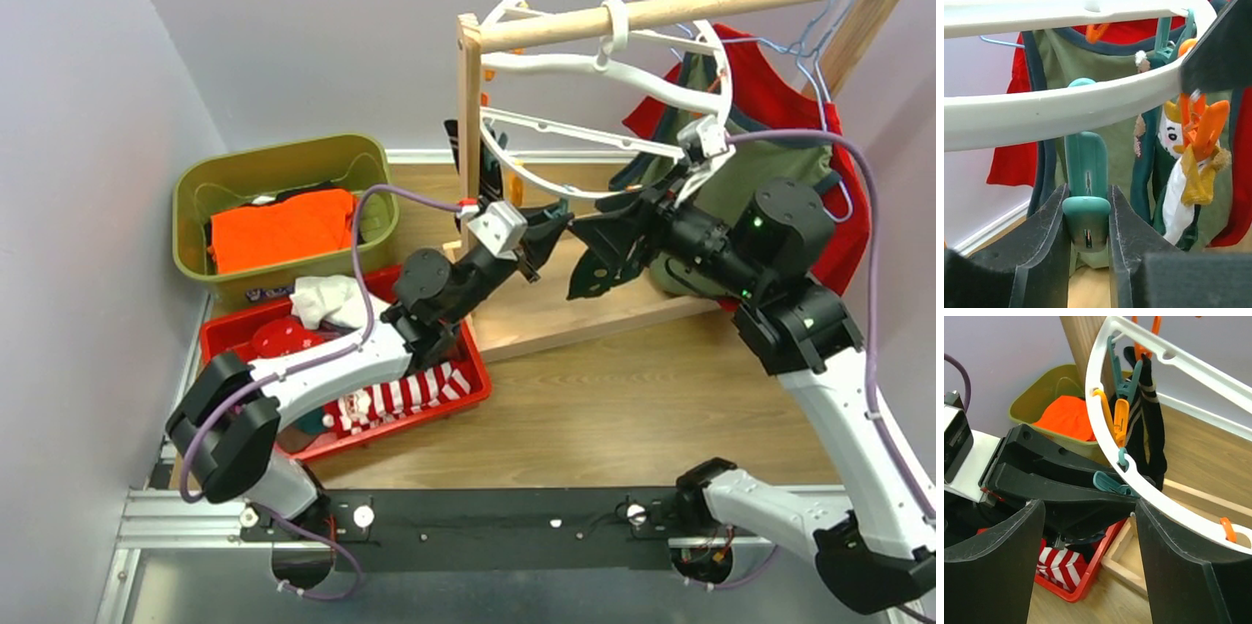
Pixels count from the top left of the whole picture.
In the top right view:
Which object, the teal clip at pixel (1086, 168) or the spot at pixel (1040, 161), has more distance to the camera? The spot at pixel (1040, 161)
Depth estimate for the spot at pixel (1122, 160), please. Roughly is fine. 48 cm
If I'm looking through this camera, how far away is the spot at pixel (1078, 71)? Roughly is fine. 43 cm
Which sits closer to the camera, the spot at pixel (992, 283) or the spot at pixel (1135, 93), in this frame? The spot at pixel (992, 283)
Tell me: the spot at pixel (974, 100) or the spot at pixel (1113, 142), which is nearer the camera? The spot at pixel (974, 100)
